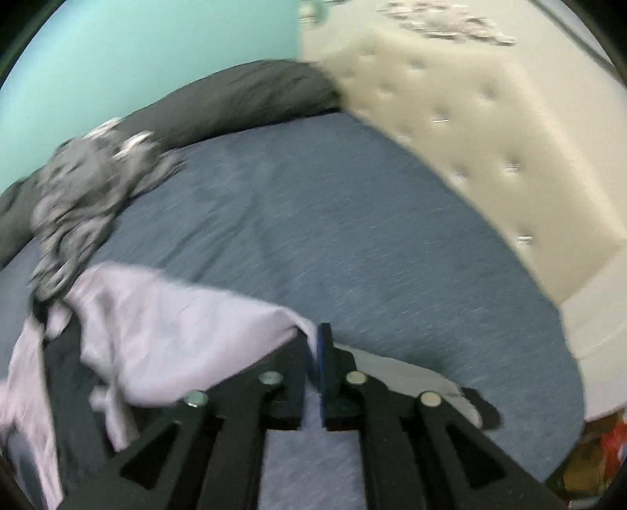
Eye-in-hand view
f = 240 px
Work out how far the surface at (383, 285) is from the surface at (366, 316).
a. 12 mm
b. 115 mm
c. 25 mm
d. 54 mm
d
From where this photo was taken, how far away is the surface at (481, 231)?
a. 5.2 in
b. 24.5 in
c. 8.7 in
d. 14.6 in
d
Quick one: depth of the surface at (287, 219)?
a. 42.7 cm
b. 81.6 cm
a
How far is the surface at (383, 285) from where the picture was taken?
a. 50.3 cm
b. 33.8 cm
b
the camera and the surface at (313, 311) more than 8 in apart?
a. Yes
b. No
a
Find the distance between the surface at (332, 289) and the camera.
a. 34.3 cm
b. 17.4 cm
a
